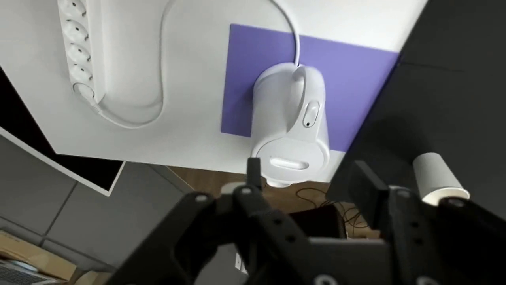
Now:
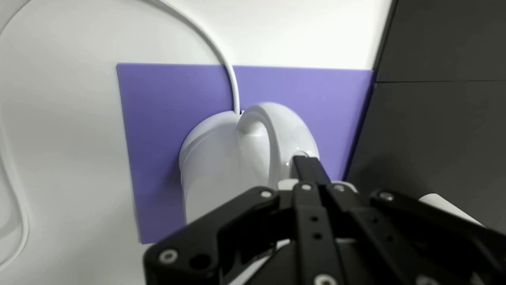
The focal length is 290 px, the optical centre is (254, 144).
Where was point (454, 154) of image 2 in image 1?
[458, 127]
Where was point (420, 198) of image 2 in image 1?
[422, 154]
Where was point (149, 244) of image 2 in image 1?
[225, 134]
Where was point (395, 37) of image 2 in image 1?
[421, 33]
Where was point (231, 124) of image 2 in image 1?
[289, 72]
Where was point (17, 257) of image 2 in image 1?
[155, 121]
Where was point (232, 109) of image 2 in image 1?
[293, 62]
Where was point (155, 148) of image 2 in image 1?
[241, 76]
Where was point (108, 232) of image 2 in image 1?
[204, 120]
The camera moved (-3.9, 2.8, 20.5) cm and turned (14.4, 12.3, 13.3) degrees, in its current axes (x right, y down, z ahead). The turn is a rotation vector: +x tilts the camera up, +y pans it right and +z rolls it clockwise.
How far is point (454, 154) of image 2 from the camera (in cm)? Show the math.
In image 1: (458, 127)
Lens distortion: small
Without the rotation = (458, 127) rotated by (-14.4, -12.3, -13.3) degrees = (376, 163)
Disparity in x = 376 − 454 = -78 px
Pixels from centre = 376 − 254 = 122 px
Depth = (focal length × move right − pixels from centre × move ahead) / disparity = (290 × (-3.9) − 122 × 20.5) / (-78) = (-1131 − 2501) / (-78) = -3632 / (-78) = 46.6 cm
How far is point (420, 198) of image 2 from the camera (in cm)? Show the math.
In image 1: (422, 154)
Lens distortion: small
Without the rotation = (422, 154) rotated by (-14.4, -12.3, -13.3) degrees = (356, 194)
Disparity in x = 356 − 420 = -64 px
Pixels from centre = 356 − 254 = 102 px
Depth = (focal length × move right − pixels from centre × move ahead) / disparity = (290 × (-3.9) − 102 × 20.5) / (-64) = (-1131 − 2091) / (-64) = -3222 / (-64) = 50.3 cm
